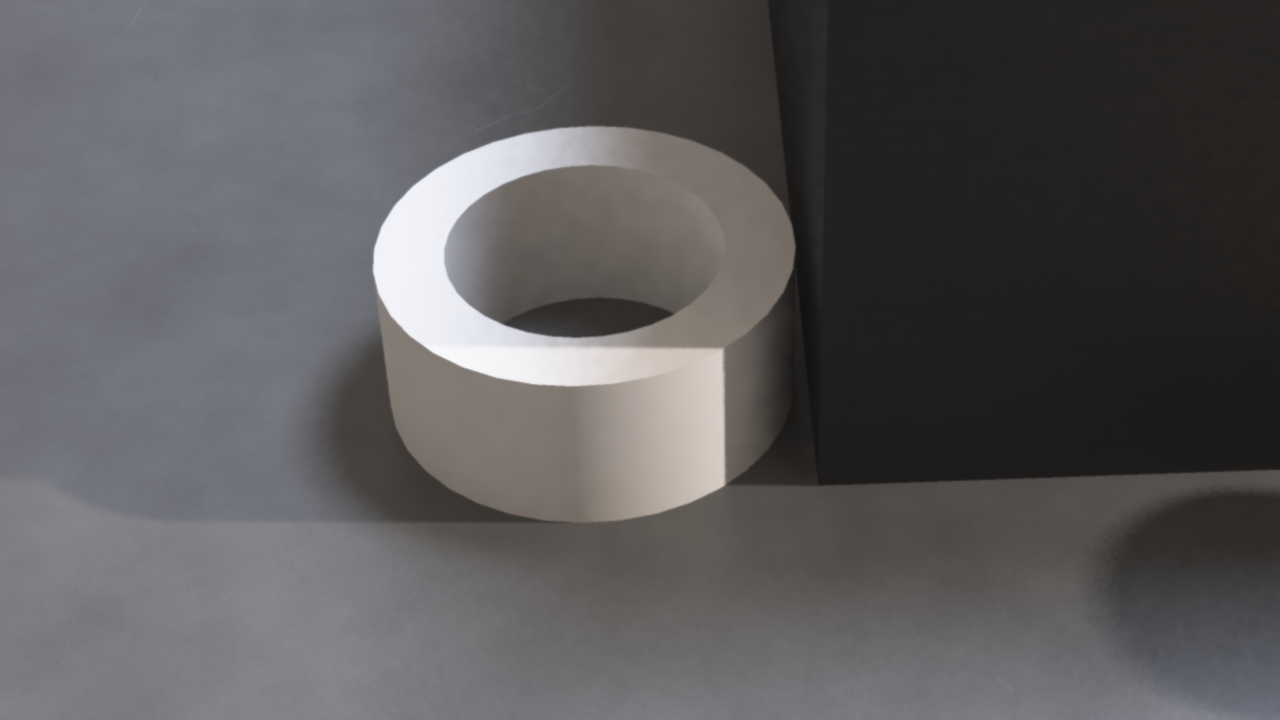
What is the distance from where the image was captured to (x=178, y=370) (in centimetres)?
70.8

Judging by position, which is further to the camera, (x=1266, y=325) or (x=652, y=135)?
(x=652, y=135)

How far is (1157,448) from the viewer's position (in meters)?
0.656

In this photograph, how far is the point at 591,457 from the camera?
25.19 inches

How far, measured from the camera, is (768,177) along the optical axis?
2.526 ft

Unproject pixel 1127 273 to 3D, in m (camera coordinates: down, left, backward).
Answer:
(-0.022, -0.122, -0.617)

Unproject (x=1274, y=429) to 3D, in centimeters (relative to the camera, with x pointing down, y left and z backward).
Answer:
(1.8, -16.8, -65.2)

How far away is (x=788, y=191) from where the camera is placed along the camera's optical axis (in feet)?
2.493

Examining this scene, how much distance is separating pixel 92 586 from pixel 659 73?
275mm

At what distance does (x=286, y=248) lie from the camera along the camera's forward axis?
2.462 ft

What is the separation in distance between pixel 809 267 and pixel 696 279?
47 millimetres

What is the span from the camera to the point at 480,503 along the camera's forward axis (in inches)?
26.04

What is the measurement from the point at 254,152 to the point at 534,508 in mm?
196

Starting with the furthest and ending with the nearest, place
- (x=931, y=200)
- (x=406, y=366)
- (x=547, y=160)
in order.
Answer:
(x=547, y=160)
(x=406, y=366)
(x=931, y=200)

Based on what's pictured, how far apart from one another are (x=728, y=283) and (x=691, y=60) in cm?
18.6

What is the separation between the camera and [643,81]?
813 millimetres

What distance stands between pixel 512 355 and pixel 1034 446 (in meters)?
0.141

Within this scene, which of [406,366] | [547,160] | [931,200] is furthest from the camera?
[547,160]

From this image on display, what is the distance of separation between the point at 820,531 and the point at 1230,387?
0.113 meters

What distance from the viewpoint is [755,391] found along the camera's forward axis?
65.5 cm

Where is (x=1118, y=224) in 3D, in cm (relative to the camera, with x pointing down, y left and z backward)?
(-3.3, -11.8, -60.7)
